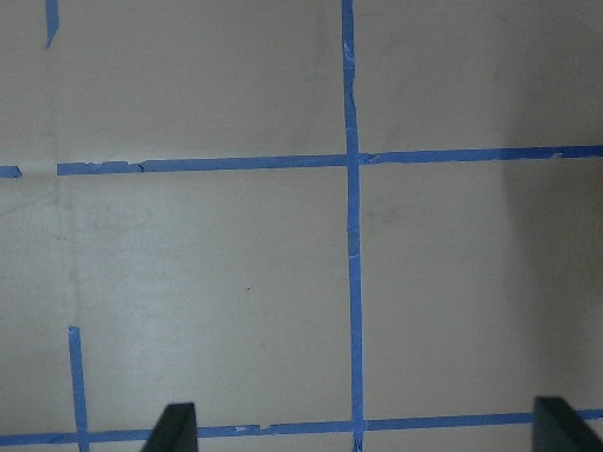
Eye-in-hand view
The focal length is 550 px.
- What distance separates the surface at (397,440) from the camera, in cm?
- about 49.9 cm
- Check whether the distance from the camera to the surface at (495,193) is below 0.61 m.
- yes
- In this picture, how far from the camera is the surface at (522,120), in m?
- about 0.461 m
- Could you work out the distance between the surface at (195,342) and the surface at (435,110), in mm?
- about 287 mm
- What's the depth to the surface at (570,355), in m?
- about 0.489 m
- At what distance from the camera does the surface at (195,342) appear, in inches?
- about 19.2 in
